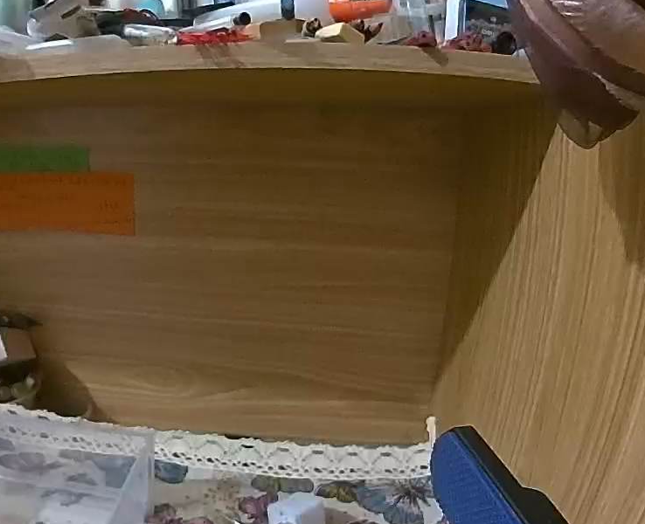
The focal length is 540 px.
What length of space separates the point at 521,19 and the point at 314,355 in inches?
17.10

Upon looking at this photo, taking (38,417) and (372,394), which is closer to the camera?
(38,417)

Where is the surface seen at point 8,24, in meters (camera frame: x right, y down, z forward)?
(-0.250, -0.204, 0.363)

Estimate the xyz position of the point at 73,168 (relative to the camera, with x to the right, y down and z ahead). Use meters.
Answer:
(-0.246, -0.097, 0.495)

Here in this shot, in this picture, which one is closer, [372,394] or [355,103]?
[355,103]

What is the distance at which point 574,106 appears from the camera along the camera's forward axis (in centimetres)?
16.4

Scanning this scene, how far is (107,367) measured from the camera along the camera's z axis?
1.761 ft

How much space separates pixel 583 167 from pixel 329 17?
0.177 meters

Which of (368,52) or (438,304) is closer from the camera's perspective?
(368,52)

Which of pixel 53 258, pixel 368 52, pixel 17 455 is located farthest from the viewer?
pixel 53 258

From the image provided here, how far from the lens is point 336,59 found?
283 millimetres

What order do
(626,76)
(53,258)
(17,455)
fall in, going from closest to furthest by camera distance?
(626,76)
(17,455)
(53,258)

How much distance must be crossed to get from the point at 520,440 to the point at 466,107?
276mm

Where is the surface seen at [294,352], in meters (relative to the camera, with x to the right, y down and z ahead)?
(-0.028, 0.092, 0.545)

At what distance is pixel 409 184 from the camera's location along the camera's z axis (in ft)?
1.694

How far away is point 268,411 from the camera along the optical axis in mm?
555

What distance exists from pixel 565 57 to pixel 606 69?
0.013 m

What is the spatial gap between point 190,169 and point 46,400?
0.308 meters

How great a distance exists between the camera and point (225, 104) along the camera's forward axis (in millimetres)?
493

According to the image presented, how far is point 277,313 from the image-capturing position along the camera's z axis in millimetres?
536

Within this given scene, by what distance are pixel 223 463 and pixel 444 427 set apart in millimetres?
212

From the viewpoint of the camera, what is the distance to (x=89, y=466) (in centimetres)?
42.2

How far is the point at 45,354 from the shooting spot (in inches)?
20.85
